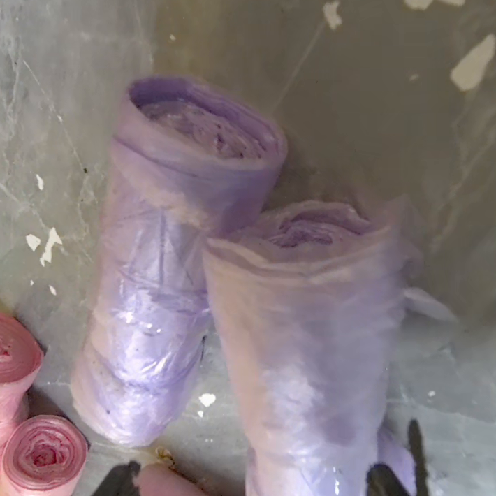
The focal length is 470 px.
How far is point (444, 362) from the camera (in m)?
0.115
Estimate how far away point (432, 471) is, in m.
0.129
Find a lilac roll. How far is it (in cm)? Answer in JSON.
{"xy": [195, 151], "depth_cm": 9.5}
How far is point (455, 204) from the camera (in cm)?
9.9
